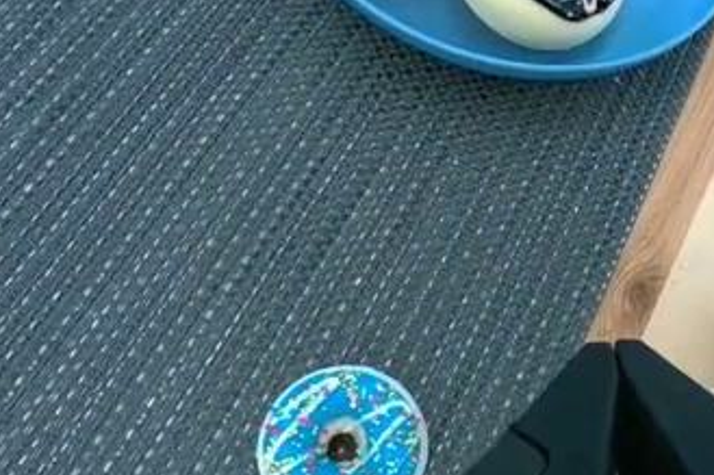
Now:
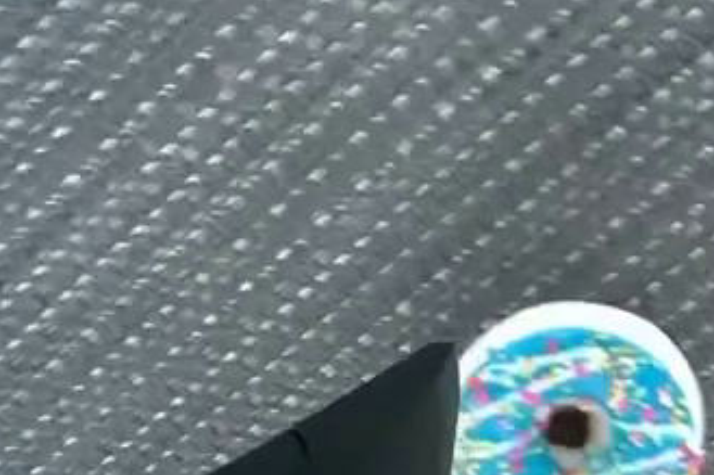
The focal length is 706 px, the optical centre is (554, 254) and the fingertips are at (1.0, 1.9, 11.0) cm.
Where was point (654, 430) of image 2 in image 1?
[382, 409]
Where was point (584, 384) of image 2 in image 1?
[332, 401]
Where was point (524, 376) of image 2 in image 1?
[295, 409]
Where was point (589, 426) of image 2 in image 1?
[354, 440]
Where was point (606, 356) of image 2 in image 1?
[338, 379]
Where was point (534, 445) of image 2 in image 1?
[322, 458]
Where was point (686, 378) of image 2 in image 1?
[385, 377]
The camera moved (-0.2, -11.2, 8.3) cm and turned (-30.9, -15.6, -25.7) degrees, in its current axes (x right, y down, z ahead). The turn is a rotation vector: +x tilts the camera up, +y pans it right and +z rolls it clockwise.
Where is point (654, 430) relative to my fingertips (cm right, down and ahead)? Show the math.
In image 1: (382, 409)
Lens distortion: small
Corrected for the turn = (382, 409) rotated by (30.9, 15.6, 25.7) degrees = (610, -20)
Disparity in y = -20 − 430 = -450 px
Pixels from centre = -20 − 254 = -274 px
Depth = (focal length × move down − pixels from centre × move ahead) / disparity = (706 × (-11.2) − (-274) × 8.3) / (-450) = (-7907.2 − (-2274.2)) / (-450) = -5633 / (-450) = 12.5 cm
Right of the camera = (x − centre x) × depth / focal length = (654 − 554) × 12.5 / 706 = 1.8 cm
Down from the camera = (y − centre y) × depth / focal length = (430 − 254) × 12.5 / 706 = 3.1 cm
Offset = (right, down, depth) − fingertips = (1.8, 3.1, 12.5) − (1.0, 1.9, 11.0) = (0.8, 1.2, 1.5) cm
Between the fingers? maybe
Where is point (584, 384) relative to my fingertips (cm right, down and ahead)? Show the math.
In image 1: (332, 401)
Lens distortion: small
Corrected for the turn = (332, 401) rotated by (30.9, 15.6, 25.7) degrees = (568, -50)
Disparity in y = -50 − 384 = -434 px
Pixels from centre = -50 − 254 = -304 px
Depth = (focal length × move down − pixels from centre × move ahead) / disparity = (706 × (-11.2) − (-304) × 8.3) / (-434) = (-7907.2 − (-2523.2)) / (-434) = -5384 / (-434) = 12.4 cm
Right of the camera = (x − centre x) × depth / focal length = (584 − 554) × 12.4 / 706 = 0.5 cm
Down from the camera = (y − centre y) × depth / focal length = (384 − 254) × 12.4 / 706 = 2.3 cm
Offset = (right, down, depth) − fingertips = (0.5, 2.3, 12.4) − (1.0, 1.9, 11.0) = (-0.5, 0.4, 1.4) cm
Between the fingers? maybe
